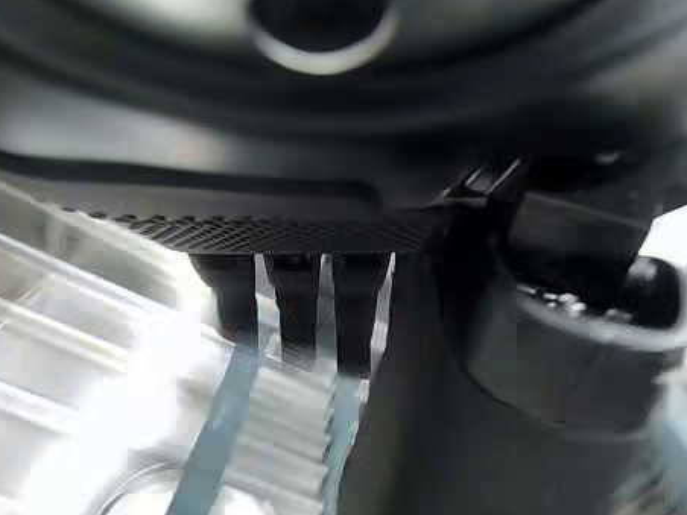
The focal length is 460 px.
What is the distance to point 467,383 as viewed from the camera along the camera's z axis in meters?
0.062

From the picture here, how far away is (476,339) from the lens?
0.197 ft

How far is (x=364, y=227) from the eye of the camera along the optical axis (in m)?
0.071

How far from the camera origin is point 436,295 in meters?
0.067

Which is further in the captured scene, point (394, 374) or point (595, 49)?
point (394, 374)

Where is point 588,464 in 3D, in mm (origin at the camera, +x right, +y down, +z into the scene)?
(34, 29, 61)

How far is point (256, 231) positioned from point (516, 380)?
46 mm

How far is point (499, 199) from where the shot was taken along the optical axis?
0.205 feet

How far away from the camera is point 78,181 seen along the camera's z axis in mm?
64

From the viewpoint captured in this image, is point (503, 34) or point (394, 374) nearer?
point (503, 34)

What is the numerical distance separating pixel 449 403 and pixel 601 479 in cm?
2.4

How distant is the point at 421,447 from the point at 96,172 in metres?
0.060

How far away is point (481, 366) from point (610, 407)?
0.017m

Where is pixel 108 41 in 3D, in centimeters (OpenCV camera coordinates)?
(-2.5, -2.2, 5.2)

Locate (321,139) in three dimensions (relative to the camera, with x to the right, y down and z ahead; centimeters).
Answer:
(-0.3, -1.4, 5.8)

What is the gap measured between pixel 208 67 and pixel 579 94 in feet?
0.133

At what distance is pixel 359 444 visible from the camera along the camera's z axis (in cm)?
8.4

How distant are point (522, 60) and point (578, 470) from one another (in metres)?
0.053

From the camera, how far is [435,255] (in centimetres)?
6.9

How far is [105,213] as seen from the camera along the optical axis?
72 millimetres
